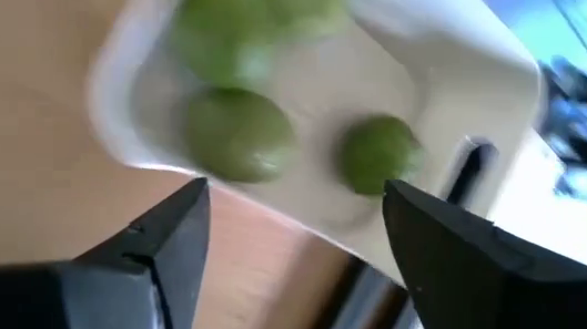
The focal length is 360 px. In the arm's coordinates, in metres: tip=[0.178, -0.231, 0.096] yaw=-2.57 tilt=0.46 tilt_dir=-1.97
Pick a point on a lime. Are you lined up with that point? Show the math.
Lime: at (240, 132)
Going straight down, the gripper lands at: (233, 164)
Offset right in the picture: about 0.004 m
Offset up in the picture: about 0.015 m
Picture right, in the arm's axes = (cos(yaw), sin(yaw)) = (cos(-2.57), sin(-2.57)) = (-0.841, -0.541)
Picture up, in the arm's axes = (-sin(yaw), cos(yaw)) = (0.541, -0.841)
Move = offset right * picture right + offset up * picture up = 0.004 * (-0.841, -0.541) + 0.015 * (0.541, -0.841) = (0.005, -0.015) m
New position = tip + move = (0.178, -0.231) + (0.005, -0.015) = (0.183, -0.246) m
Length of the move = sqrt(0.005^2 + (-0.015)^2) = 0.016 m
Lined up (within 0.02 m)? 0.016 < 0.02, so yes
